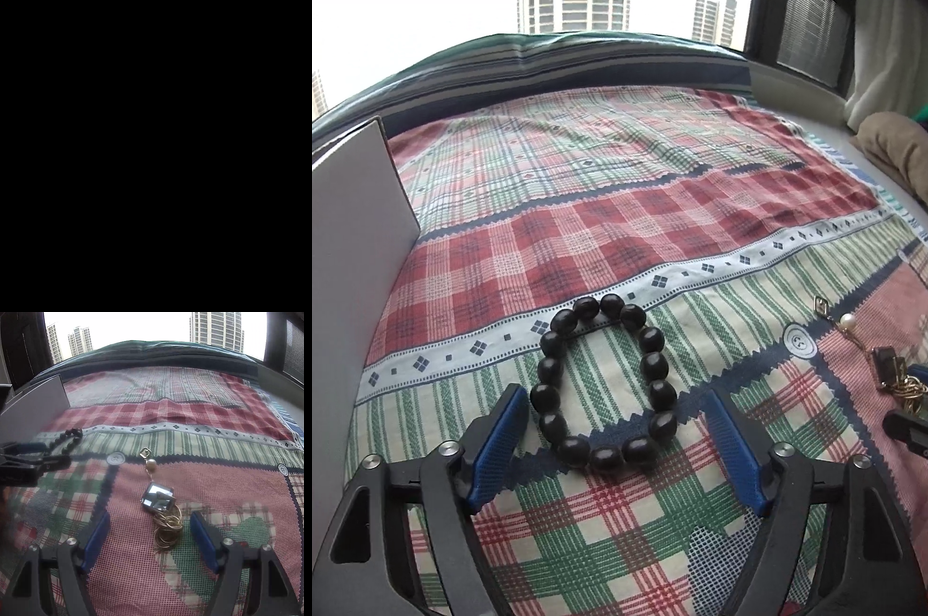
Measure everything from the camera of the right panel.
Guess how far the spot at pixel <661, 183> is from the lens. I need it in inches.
8.7 inches.
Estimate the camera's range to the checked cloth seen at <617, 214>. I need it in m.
0.193 meters.
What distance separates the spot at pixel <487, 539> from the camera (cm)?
7.9 centimeters.
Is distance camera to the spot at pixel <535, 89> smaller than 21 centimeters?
No.
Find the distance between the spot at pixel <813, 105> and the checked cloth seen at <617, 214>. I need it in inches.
35.5 inches.
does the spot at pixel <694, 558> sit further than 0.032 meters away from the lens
Yes.
